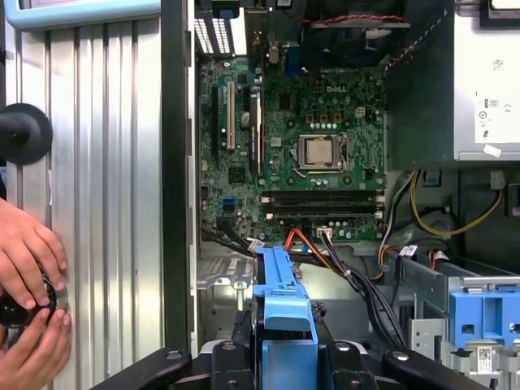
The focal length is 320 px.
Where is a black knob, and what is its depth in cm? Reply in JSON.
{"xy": [23, 134], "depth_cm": 41.7}
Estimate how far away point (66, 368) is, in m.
0.444
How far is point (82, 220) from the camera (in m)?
0.442
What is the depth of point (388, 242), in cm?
43.1
